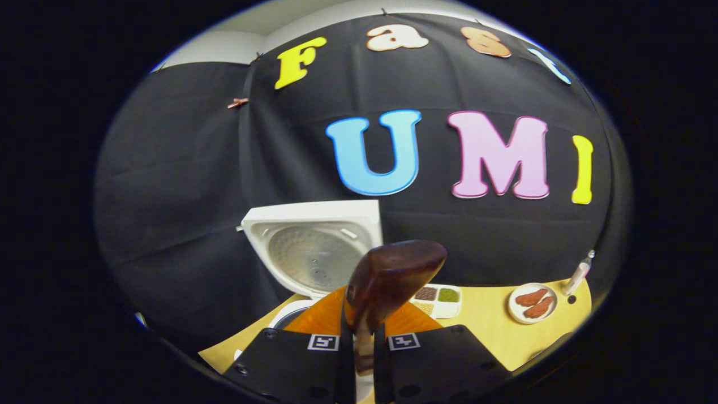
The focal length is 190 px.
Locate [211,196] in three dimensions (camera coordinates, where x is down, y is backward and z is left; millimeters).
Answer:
(-43, -726, 786)

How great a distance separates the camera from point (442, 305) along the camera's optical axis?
40.3cm

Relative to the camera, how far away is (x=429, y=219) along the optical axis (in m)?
0.544

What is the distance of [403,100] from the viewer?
49.1 centimetres

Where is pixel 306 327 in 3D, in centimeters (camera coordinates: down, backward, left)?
(7.4, -6.9, 2.8)

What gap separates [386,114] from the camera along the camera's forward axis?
20.56 inches

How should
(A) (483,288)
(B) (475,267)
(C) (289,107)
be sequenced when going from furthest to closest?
1. (C) (289,107)
2. (B) (475,267)
3. (A) (483,288)

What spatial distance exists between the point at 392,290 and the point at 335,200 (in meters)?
0.607

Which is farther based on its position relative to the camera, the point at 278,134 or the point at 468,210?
the point at 278,134

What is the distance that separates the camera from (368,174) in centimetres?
58.9

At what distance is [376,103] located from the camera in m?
0.527

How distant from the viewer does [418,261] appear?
0.203 feet

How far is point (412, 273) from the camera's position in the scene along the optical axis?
0.195 ft

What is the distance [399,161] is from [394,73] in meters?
0.380

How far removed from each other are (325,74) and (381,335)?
85.5cm

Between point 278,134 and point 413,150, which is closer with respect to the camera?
point 413,150

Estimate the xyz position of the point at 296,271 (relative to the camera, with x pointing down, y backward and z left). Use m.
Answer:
(0.184, -0.375, 0.146)

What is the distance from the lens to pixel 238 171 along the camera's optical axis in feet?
2.913

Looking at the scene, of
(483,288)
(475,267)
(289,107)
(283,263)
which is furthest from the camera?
(289,107)

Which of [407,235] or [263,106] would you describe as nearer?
[407,235]

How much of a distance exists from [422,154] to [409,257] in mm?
514

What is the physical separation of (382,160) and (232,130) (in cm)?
98.4

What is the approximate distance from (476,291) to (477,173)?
0.430 meters
